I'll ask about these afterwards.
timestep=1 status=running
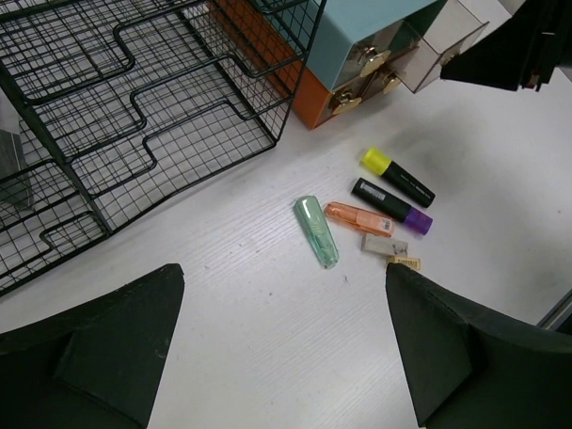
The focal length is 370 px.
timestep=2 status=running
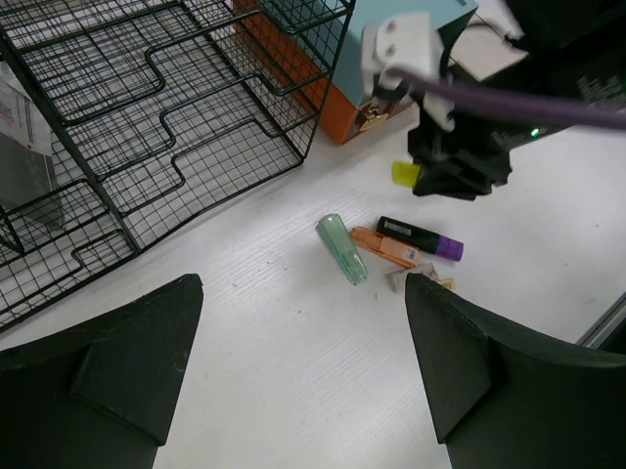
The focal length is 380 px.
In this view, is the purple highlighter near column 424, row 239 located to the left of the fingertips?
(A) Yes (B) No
B
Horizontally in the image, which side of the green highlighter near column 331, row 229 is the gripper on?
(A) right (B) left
B
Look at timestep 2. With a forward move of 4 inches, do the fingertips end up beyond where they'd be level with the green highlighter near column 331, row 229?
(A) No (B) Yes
A
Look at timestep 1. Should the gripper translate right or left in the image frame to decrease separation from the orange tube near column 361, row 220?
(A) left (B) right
B
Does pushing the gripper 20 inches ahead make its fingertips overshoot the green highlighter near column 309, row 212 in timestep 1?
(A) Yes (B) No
A
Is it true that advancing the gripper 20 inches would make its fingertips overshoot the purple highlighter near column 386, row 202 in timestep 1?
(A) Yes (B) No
A
